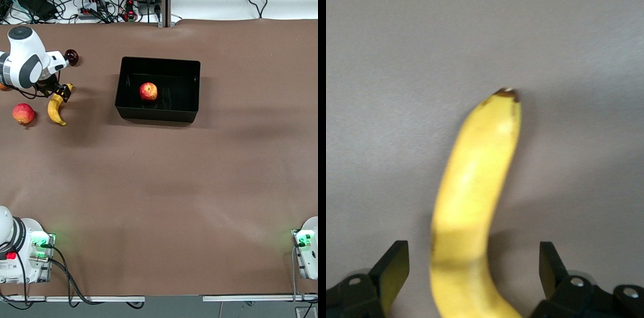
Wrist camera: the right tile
Range to point (602, 27)?
[1] 16 cm [2] 48 cm [3] 83 cm [4] 28 cm
1
what depth is point (410, 91) at
[1] 18 cm [2] 31 cm [3] 6 cm [4] 10 cm
1
Does the gap between the lens and the banana at (478, 173) exceed 30 cm?
[1] Yes [2] No
2
I want to know how far point (635, 23) is from the camera.
[1] 16 cm [2] 8 cm
1
Please tell me the depth of point (564, 45) as seen from the camera.
[1] 25 cm [2] 17 cm
2
Camera-to-point (639, 88) range?
[1] 17 cm [2] 33 cm
1
Judging from the image, how far is the banana at (478, 173) from point (635, 23)?
[1] 7 cm [2] 14 cm [3] 47 cm [4] 25 cm
2
What is the distance between the camera and point (564, 199)?
[1] 8 cm [2] 12 cm [3] 18 cm [4] 6 cm
3
